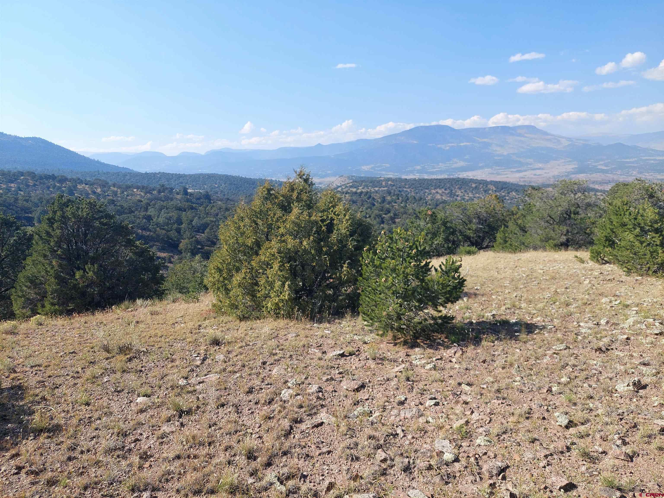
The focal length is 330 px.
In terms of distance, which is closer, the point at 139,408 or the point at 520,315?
the point at 139,408

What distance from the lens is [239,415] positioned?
5.37 meters

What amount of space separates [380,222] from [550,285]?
220ft

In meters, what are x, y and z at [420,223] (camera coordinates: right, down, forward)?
(11.04, -3.18, 41.47)

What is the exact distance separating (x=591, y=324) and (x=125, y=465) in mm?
10038

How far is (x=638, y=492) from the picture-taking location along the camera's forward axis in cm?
342

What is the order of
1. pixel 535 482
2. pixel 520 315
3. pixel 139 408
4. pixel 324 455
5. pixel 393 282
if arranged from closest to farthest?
pixel 535 482, pixel 324 455, pixel 139 408, pixel 393 282, pixel 520 315

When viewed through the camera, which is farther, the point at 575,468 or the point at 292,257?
the point at 292,257

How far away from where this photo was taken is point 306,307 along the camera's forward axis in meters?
10.7

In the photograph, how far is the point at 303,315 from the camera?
34.9ft

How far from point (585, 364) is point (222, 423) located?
668 centimetres

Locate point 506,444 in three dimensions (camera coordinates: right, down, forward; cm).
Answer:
(233, 260, 440)

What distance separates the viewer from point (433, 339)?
8.24 metres

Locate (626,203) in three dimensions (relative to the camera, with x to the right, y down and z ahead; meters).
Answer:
(13.57, -2.10, 15.24)

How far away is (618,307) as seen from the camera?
30.4 feet

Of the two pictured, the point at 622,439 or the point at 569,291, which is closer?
the point at 622,439

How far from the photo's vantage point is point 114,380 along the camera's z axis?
6.45 m

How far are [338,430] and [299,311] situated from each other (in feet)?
18.9

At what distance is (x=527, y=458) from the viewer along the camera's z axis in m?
4.11

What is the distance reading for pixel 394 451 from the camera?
4.50 metres

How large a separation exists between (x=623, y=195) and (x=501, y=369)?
2514 centimetres

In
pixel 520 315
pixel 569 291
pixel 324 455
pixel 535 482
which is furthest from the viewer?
pixel 569 291

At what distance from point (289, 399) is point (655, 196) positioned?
2487 cm
